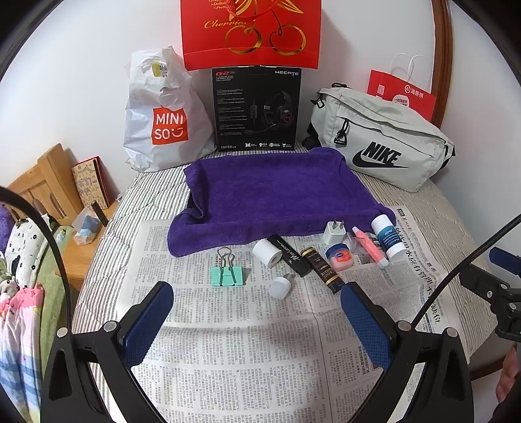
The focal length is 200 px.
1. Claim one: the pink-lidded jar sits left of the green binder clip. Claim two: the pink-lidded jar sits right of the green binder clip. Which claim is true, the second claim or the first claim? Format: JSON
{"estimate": "the second claim"}
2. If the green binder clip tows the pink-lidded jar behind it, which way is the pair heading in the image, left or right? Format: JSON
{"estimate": "left"}
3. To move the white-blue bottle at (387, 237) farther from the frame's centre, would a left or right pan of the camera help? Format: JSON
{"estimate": "left"}
